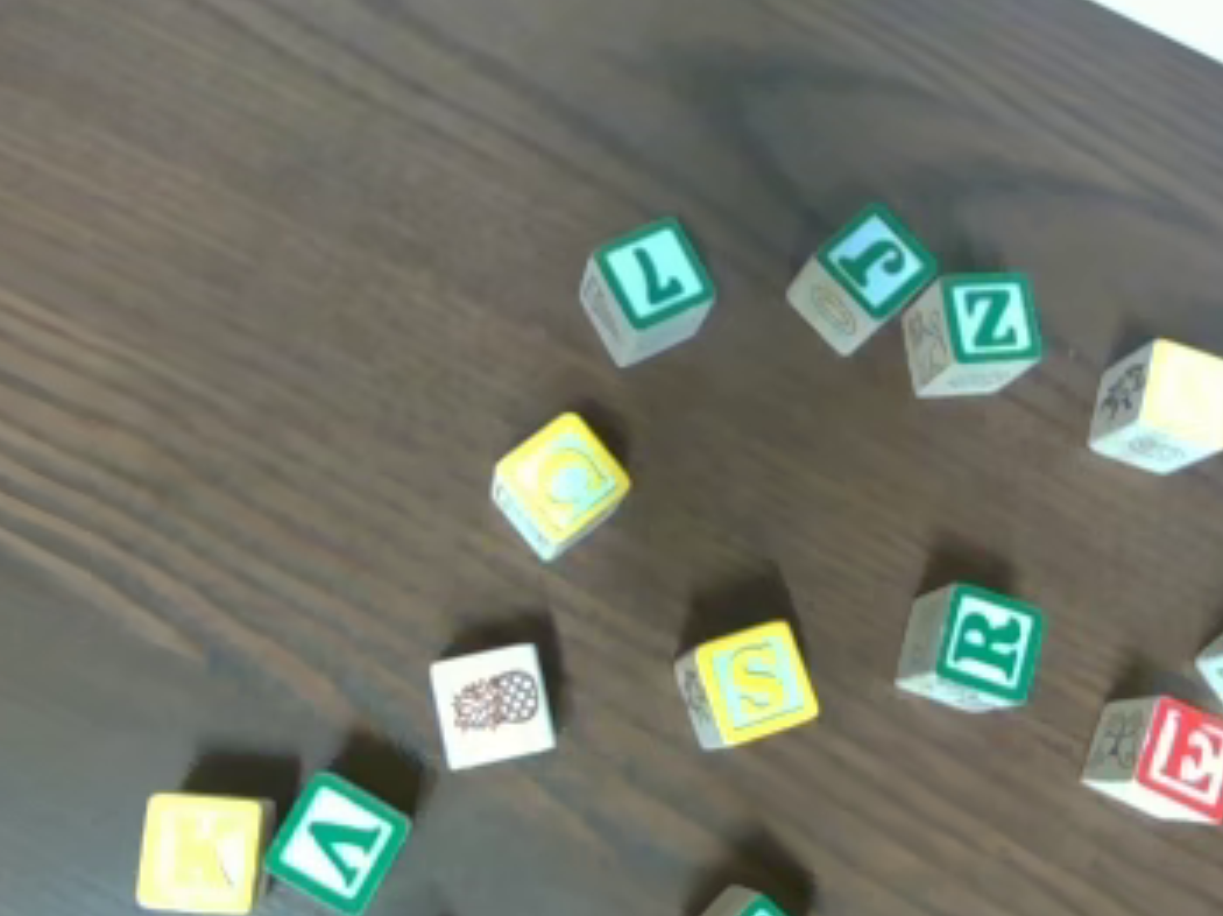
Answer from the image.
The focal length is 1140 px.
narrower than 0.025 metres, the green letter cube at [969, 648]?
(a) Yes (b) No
b
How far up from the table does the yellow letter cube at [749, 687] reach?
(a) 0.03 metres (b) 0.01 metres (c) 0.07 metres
a
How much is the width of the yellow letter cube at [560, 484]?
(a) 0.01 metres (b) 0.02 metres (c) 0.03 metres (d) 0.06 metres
c
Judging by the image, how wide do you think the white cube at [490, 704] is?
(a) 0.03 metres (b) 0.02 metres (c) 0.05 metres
a
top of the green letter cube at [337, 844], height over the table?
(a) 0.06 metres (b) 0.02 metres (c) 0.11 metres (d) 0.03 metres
d
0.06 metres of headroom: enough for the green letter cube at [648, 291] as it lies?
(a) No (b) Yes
b
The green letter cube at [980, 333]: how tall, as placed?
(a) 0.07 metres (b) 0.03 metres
b
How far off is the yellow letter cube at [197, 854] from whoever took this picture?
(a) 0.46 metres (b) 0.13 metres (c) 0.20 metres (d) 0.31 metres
d
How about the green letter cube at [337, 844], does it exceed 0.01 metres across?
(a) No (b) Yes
b
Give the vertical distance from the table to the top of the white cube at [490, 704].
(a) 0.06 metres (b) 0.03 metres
b
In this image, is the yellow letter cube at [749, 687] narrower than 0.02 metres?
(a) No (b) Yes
a
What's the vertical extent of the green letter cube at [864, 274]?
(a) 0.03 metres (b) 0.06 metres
a
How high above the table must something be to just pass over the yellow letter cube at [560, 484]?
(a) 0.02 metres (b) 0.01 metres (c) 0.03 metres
c
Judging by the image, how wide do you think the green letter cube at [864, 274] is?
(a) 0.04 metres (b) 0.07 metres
a
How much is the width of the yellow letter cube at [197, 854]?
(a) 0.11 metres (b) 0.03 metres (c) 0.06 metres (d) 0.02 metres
b
